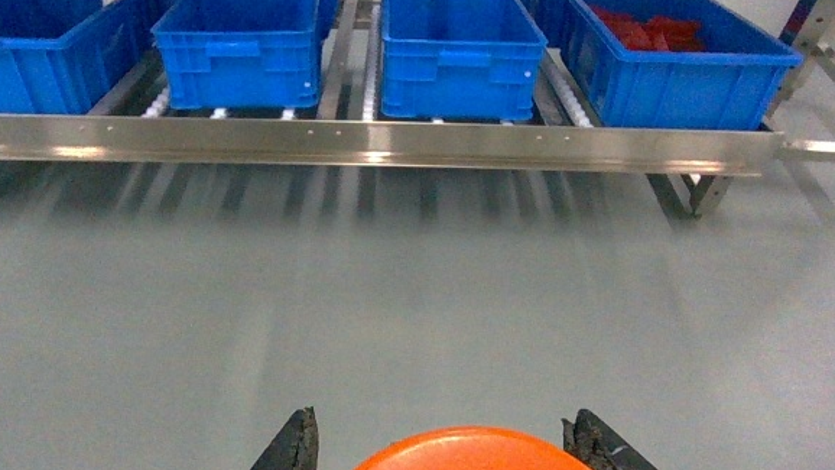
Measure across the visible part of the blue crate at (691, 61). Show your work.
Real span ≈ 51.9 cm
Endpoints: (562, 56), (794, 65)
Span in the image = √((794 − 562)² + (65 − 56)²) = 232 px
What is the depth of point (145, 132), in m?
1.182
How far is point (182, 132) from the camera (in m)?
1.180
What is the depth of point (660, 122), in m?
1.199
